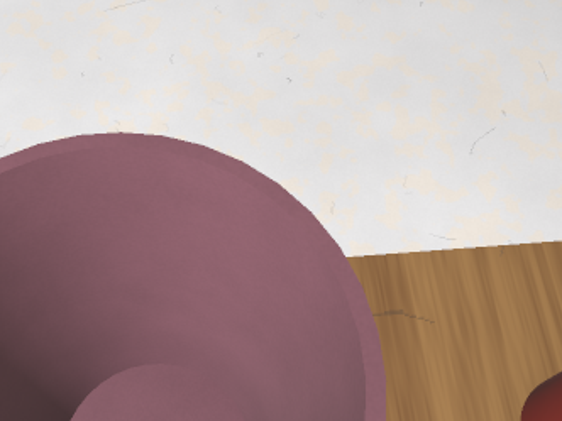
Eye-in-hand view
What's the range from the camera to the cup @ column 104, row 401?
a: 12.0 cm
b: 20.3 cm
c: 7.1 cm
d: 34.3 cm
Answer:
b: 20.3 cm
What distance separates point column 513, row 391 from the camera?
a: 39.6 cm
b: 21.8 cm
Answer:
b: 21.8 cm
What depth does the camera see point column 237, row 73 at?
a: 16.4 cm
b: 6.3 cm
c: 26.4 cm
d: 10.2 cm
Answer:
c: 26.4 cm
What's the z-distance of point column 46, row 24 from the camera?
a: 18.4 cm
b: 12.5 cm
c: 26.9 cm
Answer:
c: 26.9 cm
Depth check: is point column 359, row 230 in front of point column 85, row 335 from the camera's point of view?
a: No
b: Yes
Answer:
a: No
What's the camera depth reading for point column 380, row 224?
a: 12.9 cm
b: 44.6 cm
c: 24.0 cm
Answer:
c: 24.0 cm
What is the true 3D distance from the cup @ column 104, row 401 to point column 46, row 24?
a: 21.9 cm
b: 10.1 cm
c: 32.3 cm
d: 14.9 cm
Answer:
d: 14.9 cm
